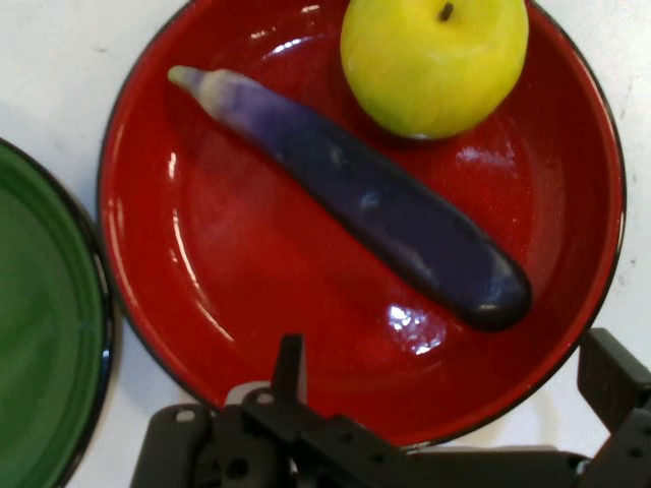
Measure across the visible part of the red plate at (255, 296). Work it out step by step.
Actual span ≈ 24.0 cm
Opposite edges: (101, 223), (622, 223)
Span in the image = 622 - 101 = 521 px
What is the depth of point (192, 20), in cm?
29.8
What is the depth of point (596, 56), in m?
0.333
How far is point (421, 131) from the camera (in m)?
0.287
